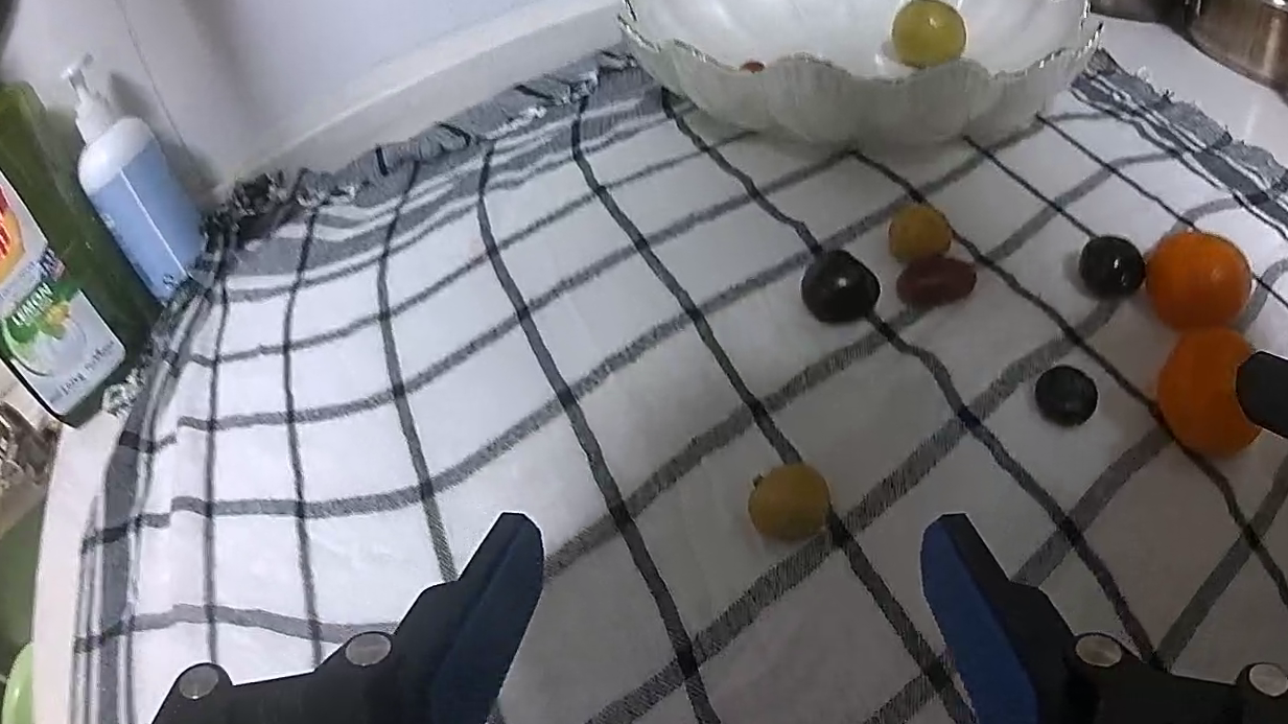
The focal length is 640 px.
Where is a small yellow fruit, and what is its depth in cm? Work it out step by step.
Pixel: (792, 495)
Endpoints: (748, 501), (829, 501)
Size in the image = 829 - 748 = 81 px
Actual size ≈ 2.3 cm
Depth = focal length × actual size / size in the image = 640 × 2.3 / 81 = 18.2 cm
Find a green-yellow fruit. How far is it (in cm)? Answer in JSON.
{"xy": [926, 33], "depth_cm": 34.7}
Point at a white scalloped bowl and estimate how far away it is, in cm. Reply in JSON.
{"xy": [810, 9], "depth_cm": 42.2}
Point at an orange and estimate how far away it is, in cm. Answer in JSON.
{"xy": [1198, 405], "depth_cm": 16.8}
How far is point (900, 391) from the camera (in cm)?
21.5
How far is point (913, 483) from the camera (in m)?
0.191
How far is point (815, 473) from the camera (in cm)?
18.3
